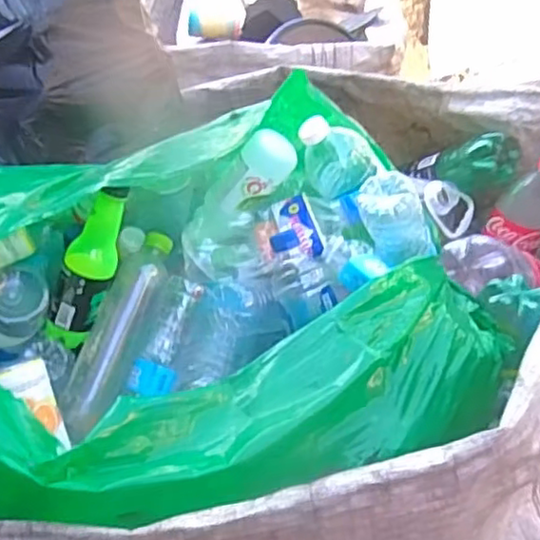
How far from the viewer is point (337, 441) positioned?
587 millimetres

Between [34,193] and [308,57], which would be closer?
[34,193]

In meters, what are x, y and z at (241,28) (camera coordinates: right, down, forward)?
(-0.074, -0.614, 1.661)

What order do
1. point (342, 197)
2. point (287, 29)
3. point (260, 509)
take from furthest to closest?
point (287, 29) → point (342, 197) → point (260, 509)

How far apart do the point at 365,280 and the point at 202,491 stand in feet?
0.84

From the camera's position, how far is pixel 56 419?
0.61 m

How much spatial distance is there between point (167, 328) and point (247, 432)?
206mm

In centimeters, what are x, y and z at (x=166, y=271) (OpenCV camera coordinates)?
(-12.1, 0.2, 76.4)

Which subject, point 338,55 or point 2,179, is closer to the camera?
point 2,179

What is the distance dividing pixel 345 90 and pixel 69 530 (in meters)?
0.90

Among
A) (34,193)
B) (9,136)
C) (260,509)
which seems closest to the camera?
(260,509)

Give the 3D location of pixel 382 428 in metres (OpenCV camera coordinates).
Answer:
(0.101, 0.142, 0.599)

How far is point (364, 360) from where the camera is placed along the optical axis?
1.970ft

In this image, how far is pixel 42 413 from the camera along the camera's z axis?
0.60m

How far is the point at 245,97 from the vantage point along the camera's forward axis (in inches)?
47.77

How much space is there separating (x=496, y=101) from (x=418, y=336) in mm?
546

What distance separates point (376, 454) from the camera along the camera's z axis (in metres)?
0.59

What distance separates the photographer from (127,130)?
0.95m

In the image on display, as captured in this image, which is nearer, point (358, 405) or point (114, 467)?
point (114, 467)

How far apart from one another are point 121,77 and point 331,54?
0.55 metres

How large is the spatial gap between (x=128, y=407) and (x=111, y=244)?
0.736 ft

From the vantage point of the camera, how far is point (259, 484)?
57.8 cm

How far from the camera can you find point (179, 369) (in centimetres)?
71.0
